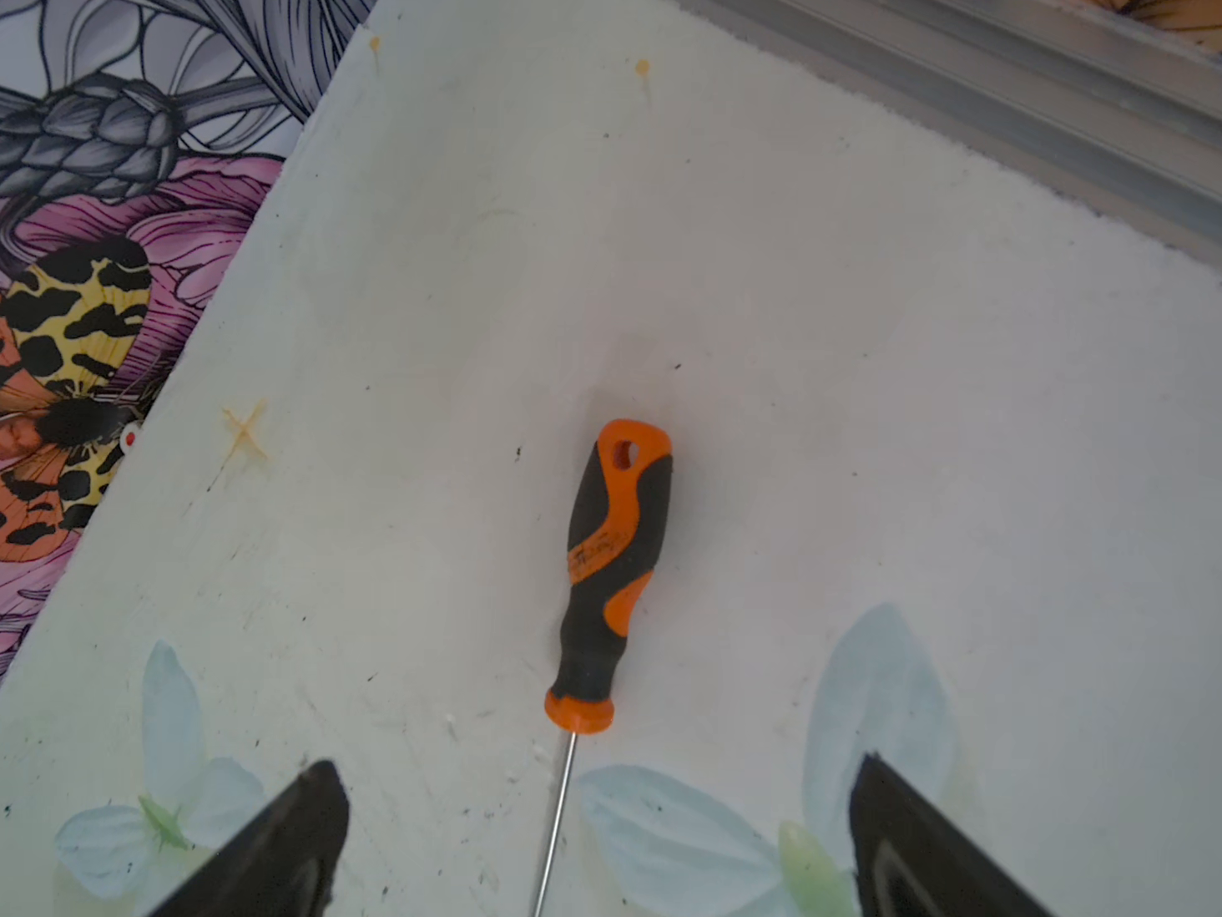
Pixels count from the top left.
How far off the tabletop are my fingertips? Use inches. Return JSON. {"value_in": 2.8}
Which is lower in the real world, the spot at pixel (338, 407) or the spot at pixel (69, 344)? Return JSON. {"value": "spot at pixel (338, 407)"}
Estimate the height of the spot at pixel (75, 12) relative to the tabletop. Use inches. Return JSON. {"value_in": 2.4}
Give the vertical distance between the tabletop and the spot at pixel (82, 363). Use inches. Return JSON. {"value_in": 0.7}
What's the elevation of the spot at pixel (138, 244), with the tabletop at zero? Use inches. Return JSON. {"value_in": 0.8}
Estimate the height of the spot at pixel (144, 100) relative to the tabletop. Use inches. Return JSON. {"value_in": 1.5}
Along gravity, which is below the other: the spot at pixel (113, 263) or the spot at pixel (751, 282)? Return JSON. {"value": "spot at pixel (751, 282)"}
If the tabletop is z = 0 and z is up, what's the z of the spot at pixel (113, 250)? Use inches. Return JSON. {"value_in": 1.0}
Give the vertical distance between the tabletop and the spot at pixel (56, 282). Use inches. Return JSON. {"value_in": 1.4}
